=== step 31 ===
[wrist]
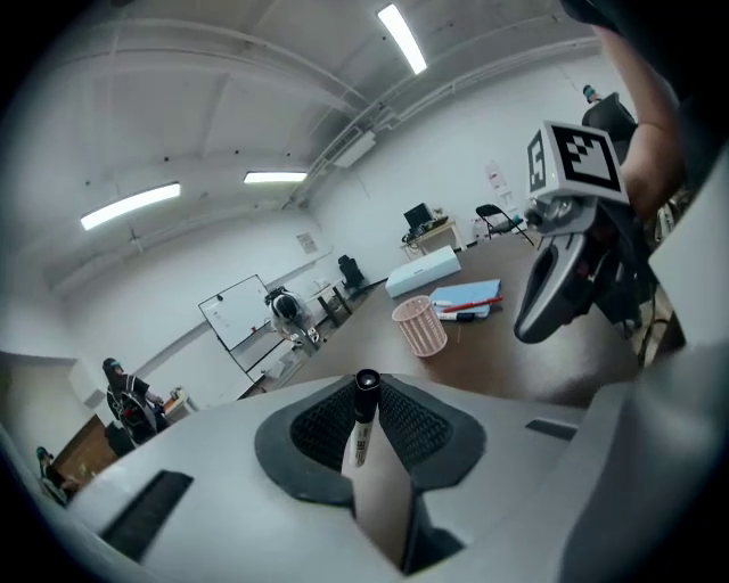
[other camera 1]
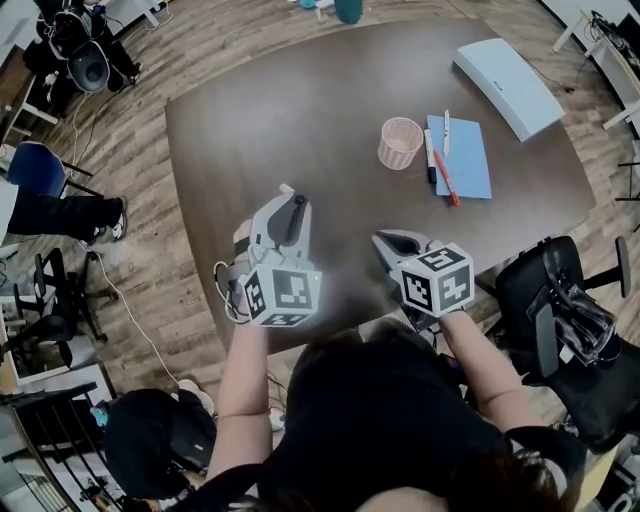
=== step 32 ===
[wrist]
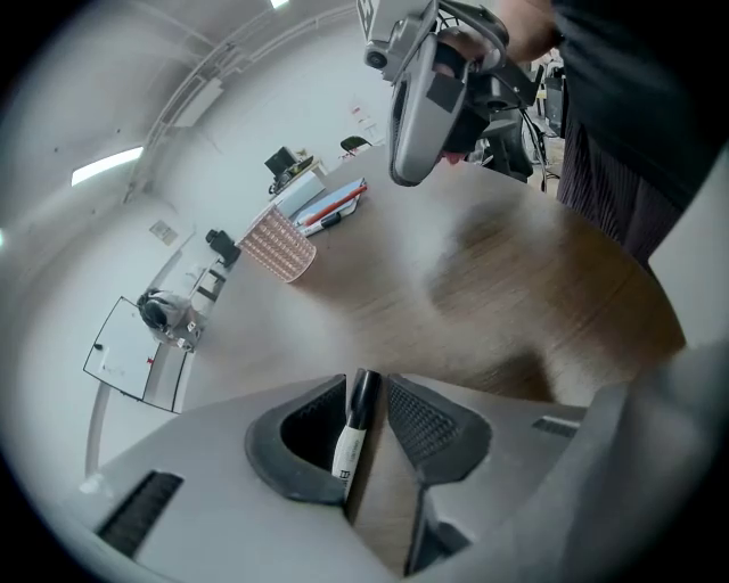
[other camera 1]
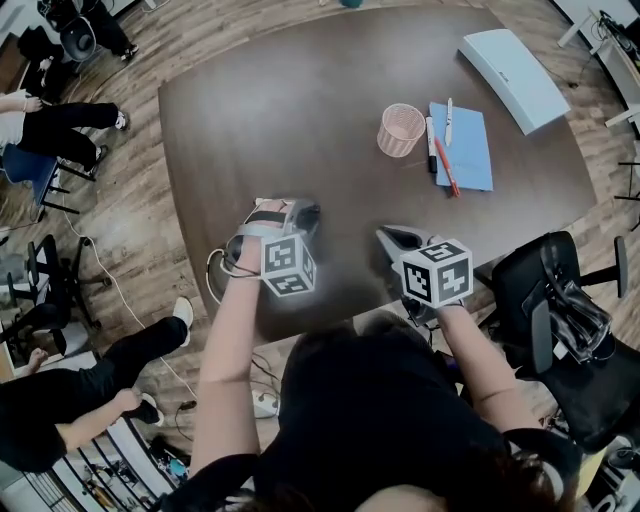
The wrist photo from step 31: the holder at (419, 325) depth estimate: 0.309 metres
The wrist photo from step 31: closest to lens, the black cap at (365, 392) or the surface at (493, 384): the black cap at (365, 392)
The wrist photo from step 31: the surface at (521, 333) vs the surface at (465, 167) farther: the surface at (465, 167)
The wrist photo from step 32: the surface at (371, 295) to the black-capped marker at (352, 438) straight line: 0.123 metres
